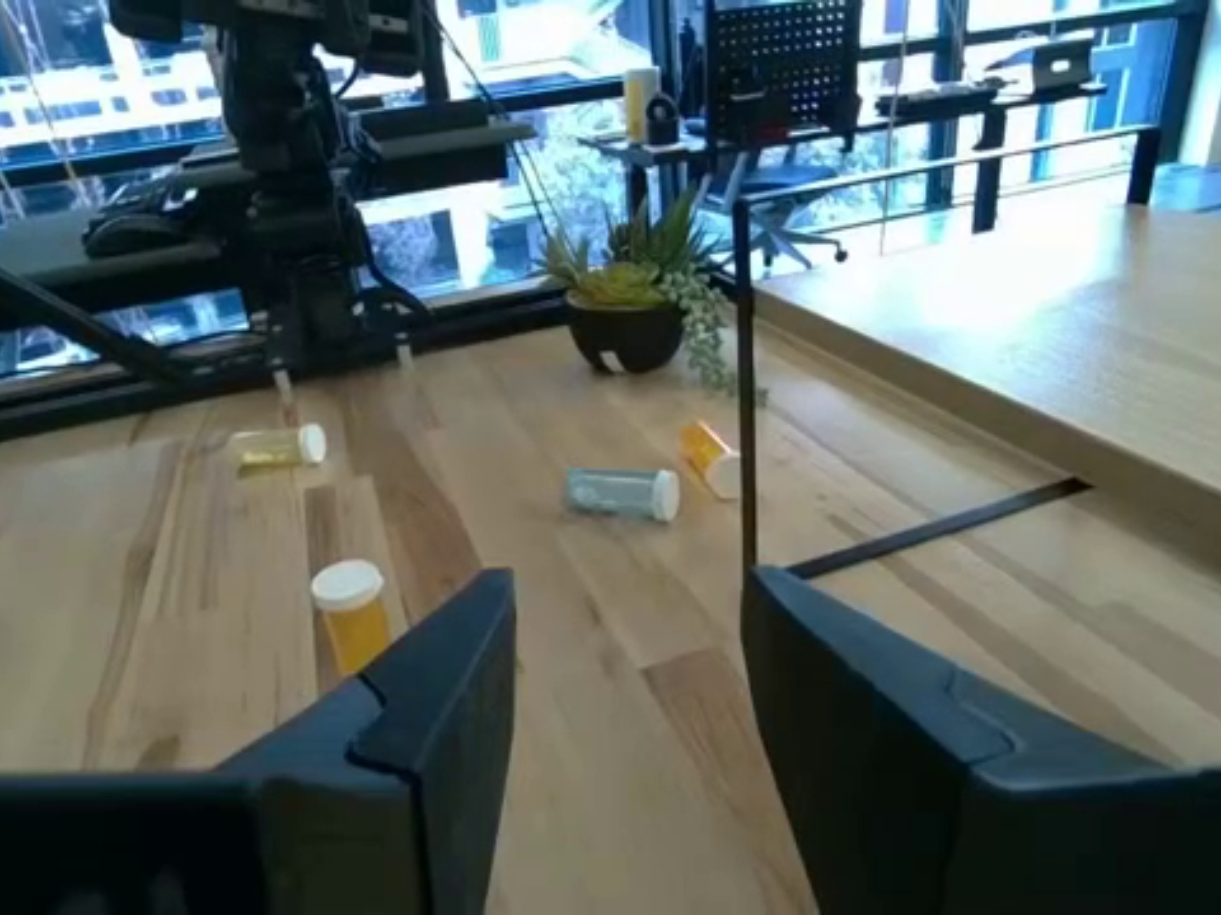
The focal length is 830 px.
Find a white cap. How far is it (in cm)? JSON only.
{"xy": [347, 585], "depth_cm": 32.0}
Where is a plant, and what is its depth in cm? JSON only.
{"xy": [657, 252], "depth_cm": 63.7}
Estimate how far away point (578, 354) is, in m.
0.70
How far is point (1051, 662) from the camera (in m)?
0.33
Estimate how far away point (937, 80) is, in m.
2.98
